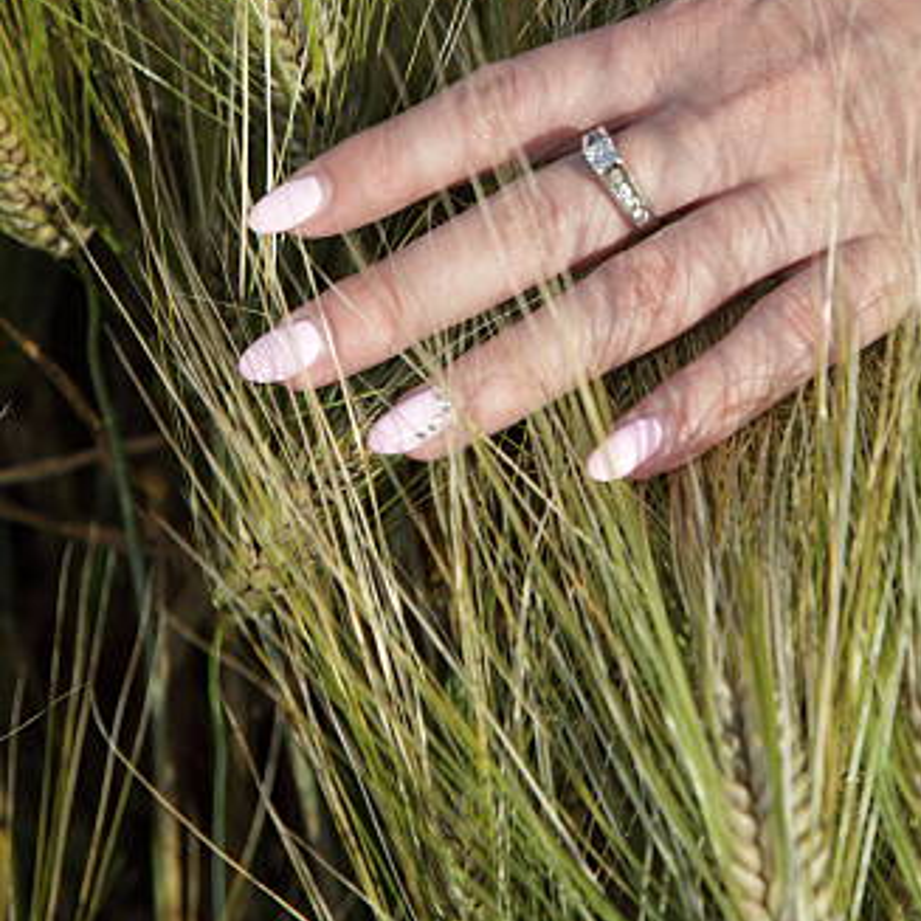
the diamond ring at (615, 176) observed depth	45.4 cm
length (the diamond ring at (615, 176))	1.9 cm
